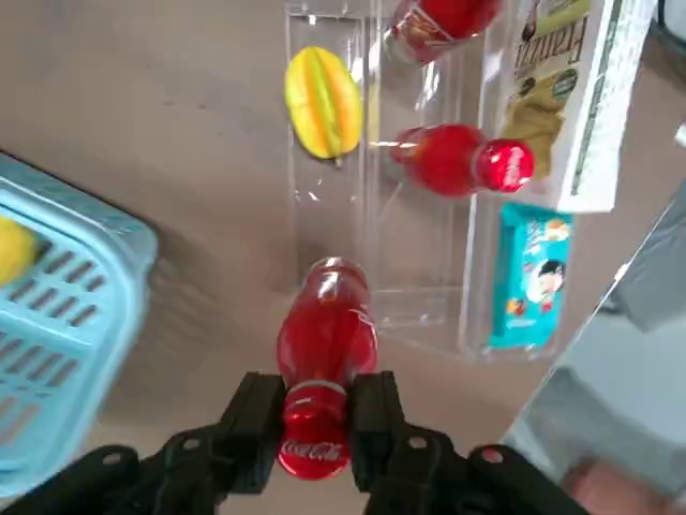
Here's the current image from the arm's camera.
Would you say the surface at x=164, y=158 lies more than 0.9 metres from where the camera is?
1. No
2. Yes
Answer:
1
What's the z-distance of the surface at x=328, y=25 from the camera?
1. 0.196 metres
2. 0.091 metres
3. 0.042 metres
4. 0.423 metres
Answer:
4
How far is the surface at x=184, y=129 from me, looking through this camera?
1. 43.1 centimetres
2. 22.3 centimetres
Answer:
1
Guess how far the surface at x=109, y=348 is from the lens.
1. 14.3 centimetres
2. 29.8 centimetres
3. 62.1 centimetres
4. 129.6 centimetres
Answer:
2
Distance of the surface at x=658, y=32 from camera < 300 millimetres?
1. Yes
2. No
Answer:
2
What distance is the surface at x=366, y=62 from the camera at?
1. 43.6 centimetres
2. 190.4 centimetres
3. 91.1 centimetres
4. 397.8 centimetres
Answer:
1
